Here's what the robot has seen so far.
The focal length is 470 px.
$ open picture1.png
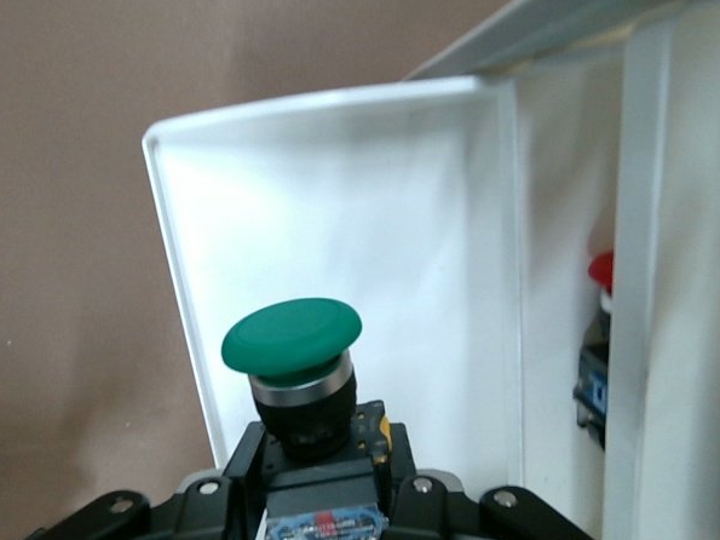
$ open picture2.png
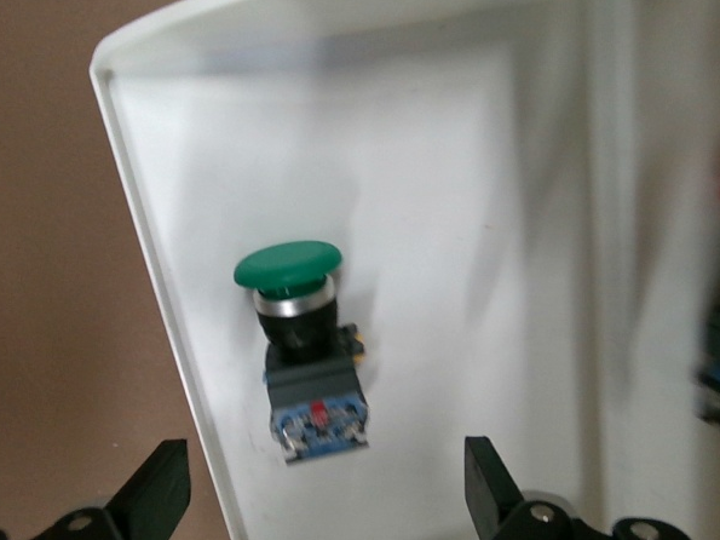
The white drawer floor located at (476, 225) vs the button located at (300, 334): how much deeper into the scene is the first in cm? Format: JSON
{"estimate_cm": 3.4}
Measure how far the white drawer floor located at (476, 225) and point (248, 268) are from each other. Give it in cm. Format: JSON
{"estimate_cm": 10.8}
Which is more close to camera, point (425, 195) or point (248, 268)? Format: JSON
{"estimate": "point (248, 268)"}
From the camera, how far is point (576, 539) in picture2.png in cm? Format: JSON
{"estimate_cm": 9.9}
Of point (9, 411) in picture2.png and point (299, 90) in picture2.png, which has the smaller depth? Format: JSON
{"estimate": "point (299, 90) in picture2.png"}
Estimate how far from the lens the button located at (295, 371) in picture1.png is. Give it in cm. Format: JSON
{"estimate_cm": 11.9}
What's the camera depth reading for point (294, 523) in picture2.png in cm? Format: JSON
{"estimate_cm": 25.7}
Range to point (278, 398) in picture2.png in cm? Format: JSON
{"estimate_cm": 18.4}
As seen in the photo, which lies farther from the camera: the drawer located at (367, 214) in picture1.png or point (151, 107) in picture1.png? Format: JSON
{"estimate": "point (151, 107) in picture1.png"}
